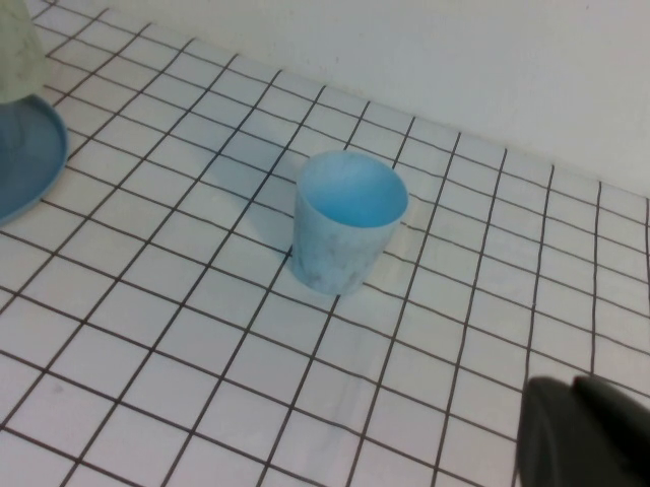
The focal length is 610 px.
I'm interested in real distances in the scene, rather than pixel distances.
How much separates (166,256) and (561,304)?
31.4 centimetres

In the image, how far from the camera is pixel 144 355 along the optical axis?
393mm

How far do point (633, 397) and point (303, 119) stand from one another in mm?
369

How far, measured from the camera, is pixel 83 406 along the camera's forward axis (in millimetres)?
364

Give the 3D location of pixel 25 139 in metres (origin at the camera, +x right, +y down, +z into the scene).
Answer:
(-0.237, -0.094, 0.496)

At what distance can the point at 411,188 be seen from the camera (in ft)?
1.839

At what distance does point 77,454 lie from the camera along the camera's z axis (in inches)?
13.59

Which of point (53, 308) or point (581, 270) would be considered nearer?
point (53, 308)

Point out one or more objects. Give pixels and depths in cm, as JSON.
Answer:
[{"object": "light blue cup", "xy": [344, 227], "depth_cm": 38.6}, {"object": "table", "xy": [203, 336], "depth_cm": 41.2}]

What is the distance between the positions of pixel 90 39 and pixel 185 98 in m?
0.123

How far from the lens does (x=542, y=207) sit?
58.1cm

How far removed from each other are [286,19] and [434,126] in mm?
180

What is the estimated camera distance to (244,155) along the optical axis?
0.543 meters

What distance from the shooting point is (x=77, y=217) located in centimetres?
45.7

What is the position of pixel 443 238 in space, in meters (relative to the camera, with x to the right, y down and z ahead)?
(0.102, -0.015, 0.525)

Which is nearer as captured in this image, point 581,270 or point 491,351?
point 491,351

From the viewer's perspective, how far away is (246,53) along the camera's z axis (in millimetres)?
644

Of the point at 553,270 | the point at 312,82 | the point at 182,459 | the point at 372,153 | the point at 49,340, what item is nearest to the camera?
the point at 182,459
